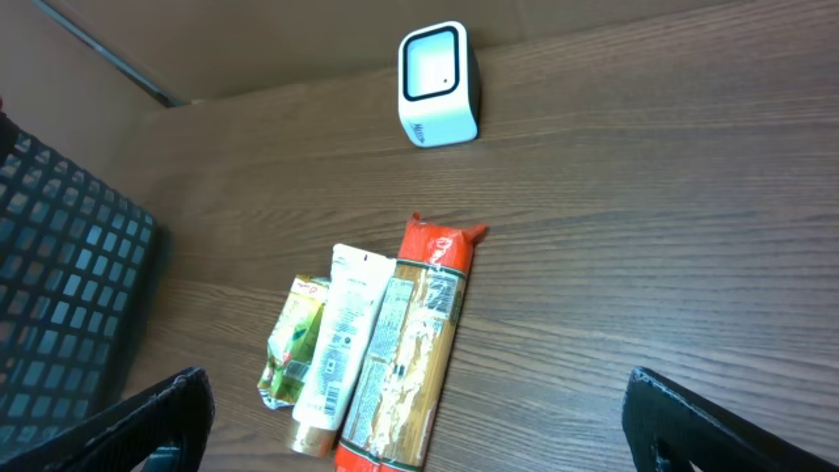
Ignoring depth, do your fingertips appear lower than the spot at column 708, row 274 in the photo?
yes

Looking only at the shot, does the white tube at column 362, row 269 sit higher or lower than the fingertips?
higher

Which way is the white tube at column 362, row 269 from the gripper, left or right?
left

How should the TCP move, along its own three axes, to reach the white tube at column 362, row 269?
left by 61 mm, down by 159 mm, forward by 338 mm

